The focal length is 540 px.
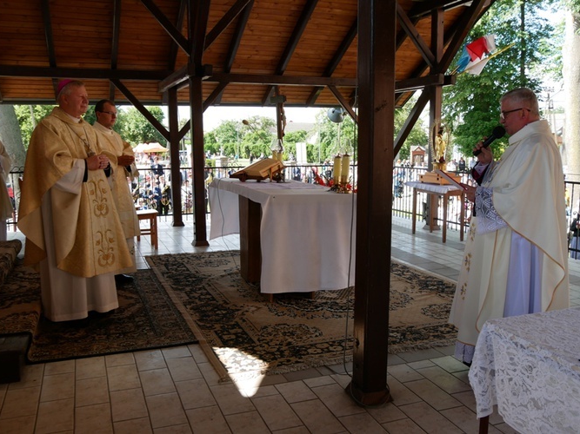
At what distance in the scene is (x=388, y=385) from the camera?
3244 millimetres

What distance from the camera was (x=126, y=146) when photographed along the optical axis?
5.92 metres

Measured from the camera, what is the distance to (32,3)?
313 inches

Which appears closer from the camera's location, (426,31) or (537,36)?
(426,31)

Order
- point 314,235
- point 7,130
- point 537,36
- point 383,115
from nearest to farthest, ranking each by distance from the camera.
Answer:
1. point 383,115
2. point 314,235
3. point 7,130
4. point 537,36

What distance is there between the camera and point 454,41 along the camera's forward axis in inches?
340

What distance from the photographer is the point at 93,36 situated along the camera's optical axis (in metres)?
8.71

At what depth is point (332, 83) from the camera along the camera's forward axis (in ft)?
34.1

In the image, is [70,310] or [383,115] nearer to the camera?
[383,115]

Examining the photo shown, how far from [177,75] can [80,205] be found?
4780 mm

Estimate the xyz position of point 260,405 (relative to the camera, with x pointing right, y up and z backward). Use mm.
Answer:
(-163, -1047, -3006)

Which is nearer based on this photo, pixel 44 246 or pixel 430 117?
pixel 44 246

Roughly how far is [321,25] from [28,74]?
4.87 metres

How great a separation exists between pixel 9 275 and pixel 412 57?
26.2ft

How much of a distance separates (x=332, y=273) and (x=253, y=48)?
5.91 meters

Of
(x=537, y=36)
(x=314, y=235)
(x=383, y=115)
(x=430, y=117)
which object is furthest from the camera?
(x=537, y=36)

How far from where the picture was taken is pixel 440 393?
3152mm

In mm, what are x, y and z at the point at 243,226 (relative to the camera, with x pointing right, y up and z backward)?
(-488, -104, -5655)

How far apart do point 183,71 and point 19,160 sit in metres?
9.31

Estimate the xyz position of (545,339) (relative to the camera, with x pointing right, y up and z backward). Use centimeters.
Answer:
(74, -36, -157)

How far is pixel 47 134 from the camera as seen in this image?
3.96m

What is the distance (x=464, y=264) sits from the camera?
3.52 metres

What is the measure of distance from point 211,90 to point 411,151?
25440 millimetres
